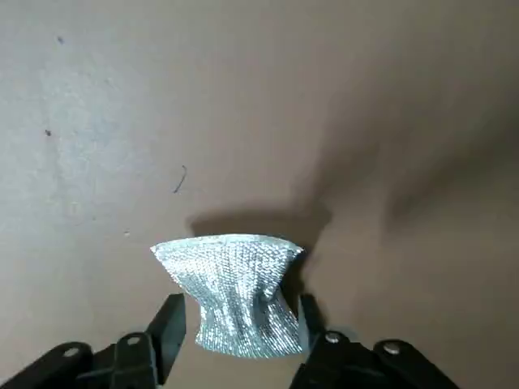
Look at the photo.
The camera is 17.3 cm above the floor.
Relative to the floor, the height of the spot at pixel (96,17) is 0.0 cm.
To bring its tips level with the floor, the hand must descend 6.0 cm.
